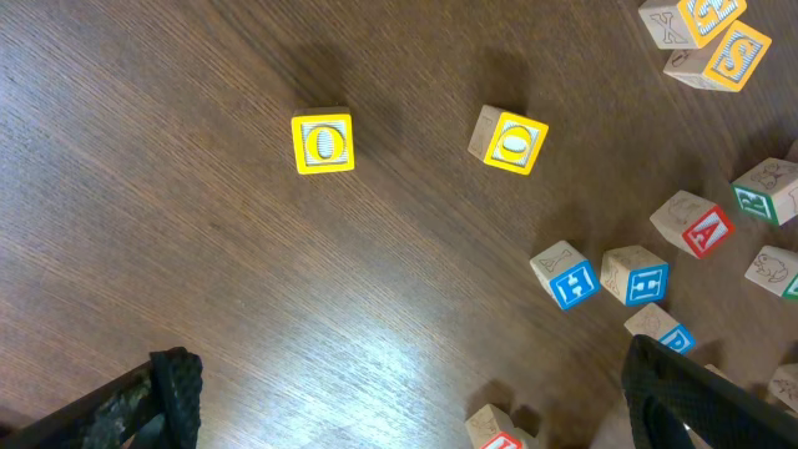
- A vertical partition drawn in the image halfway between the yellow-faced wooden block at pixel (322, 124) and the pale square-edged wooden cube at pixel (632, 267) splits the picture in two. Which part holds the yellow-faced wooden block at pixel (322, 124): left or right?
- left
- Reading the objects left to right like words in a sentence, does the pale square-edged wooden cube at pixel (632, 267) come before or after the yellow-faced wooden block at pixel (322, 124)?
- after
